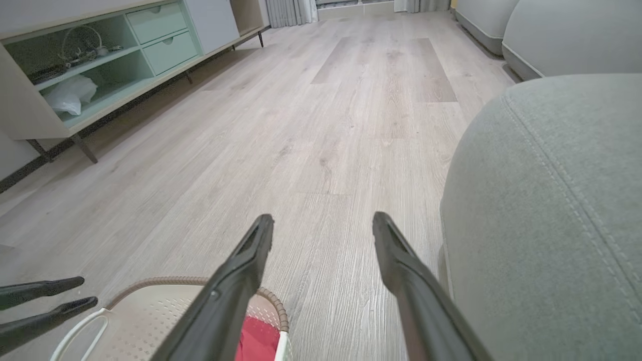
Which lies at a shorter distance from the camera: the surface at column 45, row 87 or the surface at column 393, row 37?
The surface at column 45, row 87
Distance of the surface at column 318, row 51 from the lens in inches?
77.7 inches
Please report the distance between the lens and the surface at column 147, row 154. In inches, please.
41.1 inches
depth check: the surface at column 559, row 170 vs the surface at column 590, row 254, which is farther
The surface at column 559, row 170
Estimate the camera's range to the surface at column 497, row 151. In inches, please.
10.2 inches
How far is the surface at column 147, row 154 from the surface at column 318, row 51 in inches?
58.6 inches
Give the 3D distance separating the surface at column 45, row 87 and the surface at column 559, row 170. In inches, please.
53.4 inches
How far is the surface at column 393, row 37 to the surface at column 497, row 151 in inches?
83.6 inches
